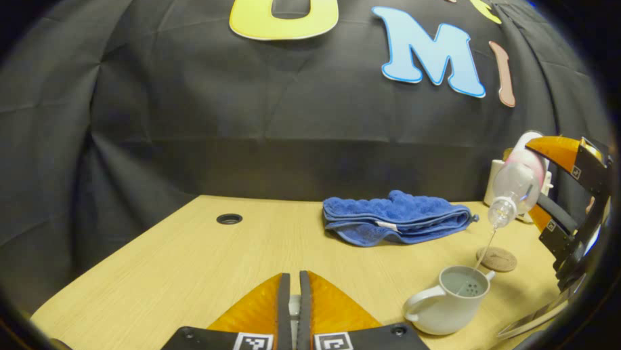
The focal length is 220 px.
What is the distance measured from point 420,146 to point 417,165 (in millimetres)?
57

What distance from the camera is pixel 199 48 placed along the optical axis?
42.1 centimetres

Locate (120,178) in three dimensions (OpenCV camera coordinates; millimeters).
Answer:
(-551, 6, 452)

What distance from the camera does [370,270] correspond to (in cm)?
28.3

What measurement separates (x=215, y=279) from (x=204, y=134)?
41.0cm

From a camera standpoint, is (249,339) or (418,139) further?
(418,139)

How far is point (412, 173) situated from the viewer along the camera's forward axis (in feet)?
1.807

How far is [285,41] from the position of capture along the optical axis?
459 mm

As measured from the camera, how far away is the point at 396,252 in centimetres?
33.5

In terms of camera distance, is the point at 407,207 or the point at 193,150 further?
the point at 193,150

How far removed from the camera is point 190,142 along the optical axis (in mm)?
502

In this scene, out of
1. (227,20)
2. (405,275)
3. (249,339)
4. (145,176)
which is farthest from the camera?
(145,176)

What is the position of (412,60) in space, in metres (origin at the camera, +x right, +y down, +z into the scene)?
(0.290, -0.360, 0.479)

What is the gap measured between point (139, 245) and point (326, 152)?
1.536ft

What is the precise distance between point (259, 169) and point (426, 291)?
48.3 cm

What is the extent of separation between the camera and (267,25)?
42.8 cm

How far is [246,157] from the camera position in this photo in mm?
534

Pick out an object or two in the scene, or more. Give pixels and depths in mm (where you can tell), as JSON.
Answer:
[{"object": "teapot lid", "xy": [292, 304]}, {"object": "wooden table", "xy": [163, 269], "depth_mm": 223}, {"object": "folded blue towel", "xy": [395, 218], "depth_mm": 408}, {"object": "white teapot", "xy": [447, 302], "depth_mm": 136}, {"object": "clear water bottle", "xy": [515, 185]}, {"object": "round cork coaster", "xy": [497, 259]}]
